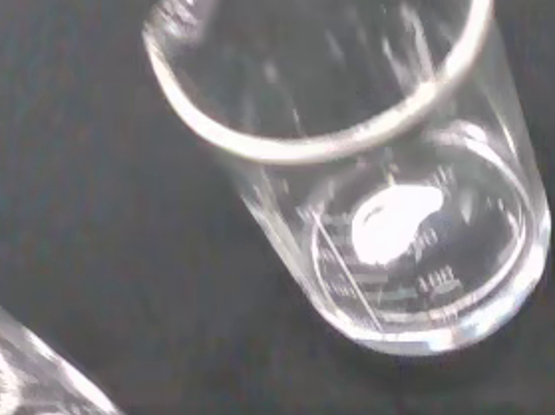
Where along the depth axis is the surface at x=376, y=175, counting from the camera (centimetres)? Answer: 22.6 cm
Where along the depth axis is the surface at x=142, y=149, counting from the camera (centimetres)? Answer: 35.5 cm
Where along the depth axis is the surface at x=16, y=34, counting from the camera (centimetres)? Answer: 40.0 cm
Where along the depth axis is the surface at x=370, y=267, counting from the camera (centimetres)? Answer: 25.6 cm
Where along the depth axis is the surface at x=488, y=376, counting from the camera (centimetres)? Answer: 28.5 cm
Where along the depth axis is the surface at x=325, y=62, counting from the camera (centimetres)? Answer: 27.5 cm
